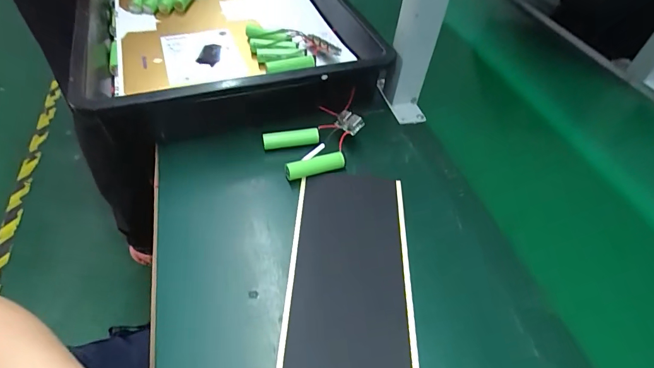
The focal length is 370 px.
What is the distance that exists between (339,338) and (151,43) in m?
0.481

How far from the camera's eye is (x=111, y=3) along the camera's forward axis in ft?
2.065

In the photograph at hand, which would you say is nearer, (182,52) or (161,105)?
(161,105)

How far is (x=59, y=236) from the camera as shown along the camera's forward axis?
52.51 inches

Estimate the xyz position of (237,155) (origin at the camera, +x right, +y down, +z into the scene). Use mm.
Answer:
(-105, -33, 435)

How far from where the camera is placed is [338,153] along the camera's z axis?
419 mm

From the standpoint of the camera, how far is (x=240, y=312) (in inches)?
12.32

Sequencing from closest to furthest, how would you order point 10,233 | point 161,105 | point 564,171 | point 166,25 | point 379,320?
point 161,105, point 379,320, point 166,25, point 564,171, point 10,233

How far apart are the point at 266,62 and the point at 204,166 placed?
161mm

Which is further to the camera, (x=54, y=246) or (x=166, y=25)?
(x=54, y=246)

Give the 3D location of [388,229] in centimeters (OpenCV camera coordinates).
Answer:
(7.5, 5.6, 45.3)

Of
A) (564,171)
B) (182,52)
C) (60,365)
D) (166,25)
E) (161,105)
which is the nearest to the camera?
(60,365)

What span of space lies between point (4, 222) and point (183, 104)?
1.254 metres

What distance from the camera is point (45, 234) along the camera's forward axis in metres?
1.333

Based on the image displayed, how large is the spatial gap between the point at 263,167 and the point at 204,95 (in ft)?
0.343

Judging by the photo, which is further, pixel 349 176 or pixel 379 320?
pixel 379 320

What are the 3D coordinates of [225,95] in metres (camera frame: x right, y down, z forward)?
(-0.108, -0.094, 0.397)

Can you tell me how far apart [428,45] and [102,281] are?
1340 millimetres

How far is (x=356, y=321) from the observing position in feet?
1.543

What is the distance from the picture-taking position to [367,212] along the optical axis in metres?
0.445

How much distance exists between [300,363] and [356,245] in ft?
0.532

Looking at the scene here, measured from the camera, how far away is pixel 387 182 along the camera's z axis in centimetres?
42.5

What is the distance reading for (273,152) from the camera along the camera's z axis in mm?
441
